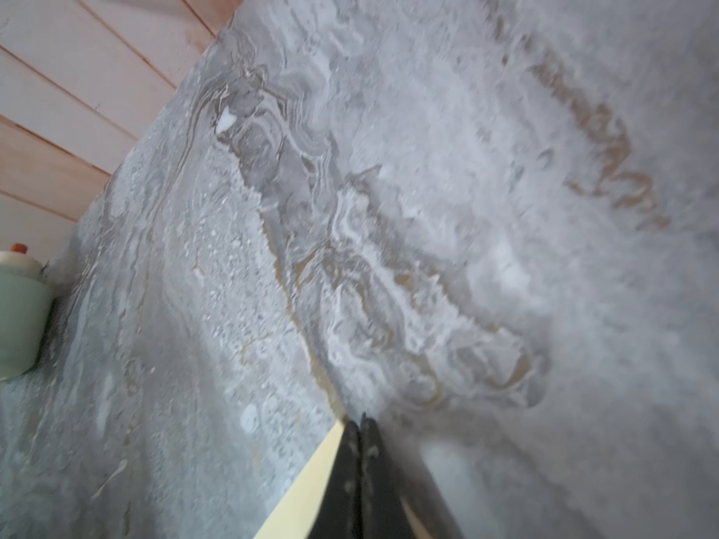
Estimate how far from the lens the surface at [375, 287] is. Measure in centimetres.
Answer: approximately 11.5 centimetres
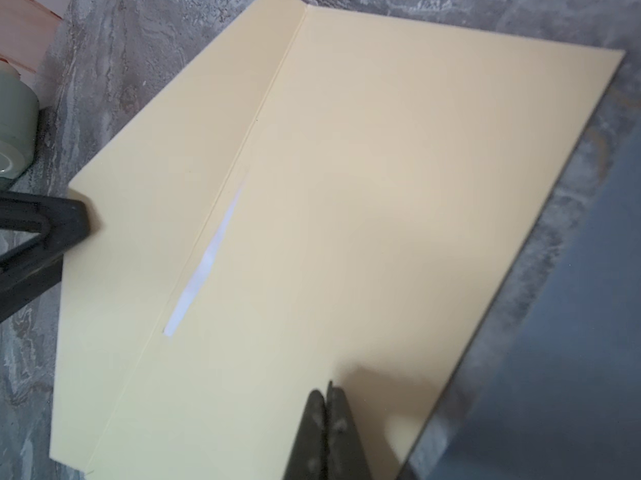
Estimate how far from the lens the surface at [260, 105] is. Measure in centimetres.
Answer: approximately 13.6 centimetres
